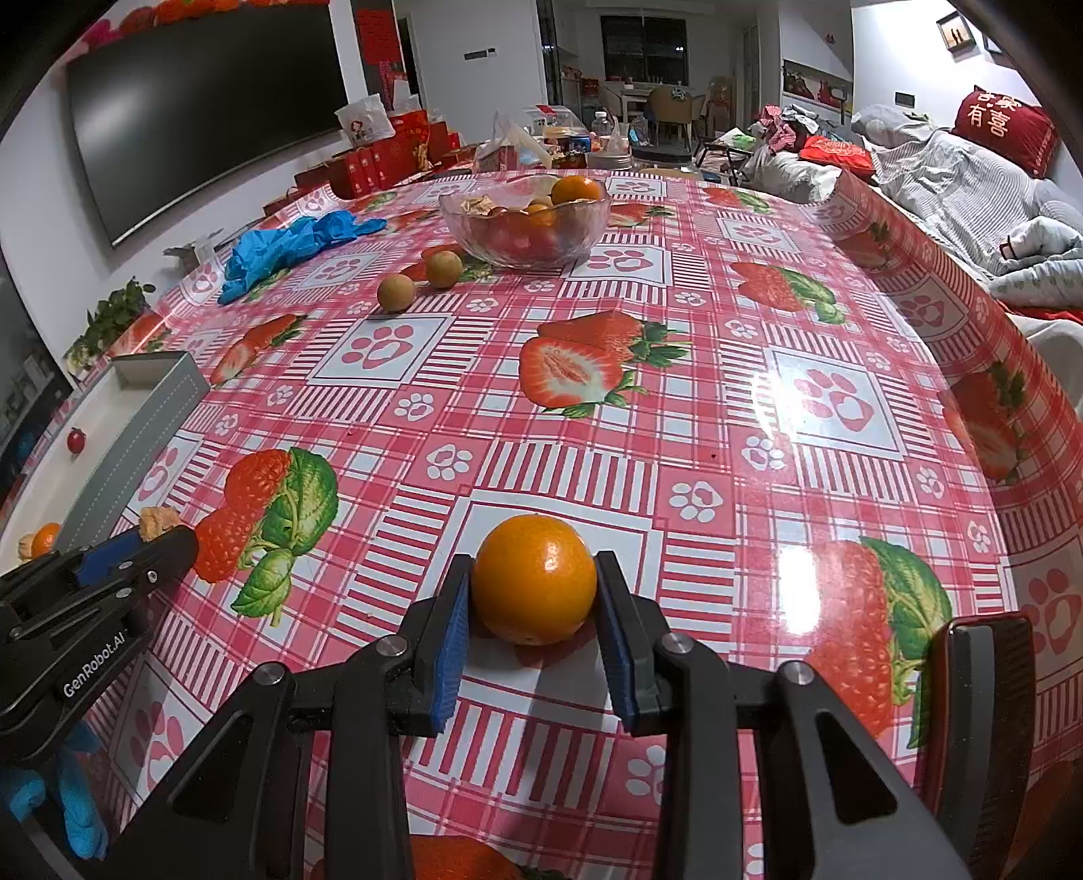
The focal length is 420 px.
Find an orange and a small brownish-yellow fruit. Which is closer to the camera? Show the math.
Orange: at (535, 579), depth ≈ 9.9 cm
Small brownish-yellow fruit: at (396, 288), depth ≈ 23.9 cm
Compare the depths: 9.9 < 23.9
Closer: orange
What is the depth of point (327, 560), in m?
0.140
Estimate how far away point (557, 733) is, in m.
0.097
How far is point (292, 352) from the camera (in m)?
0.242
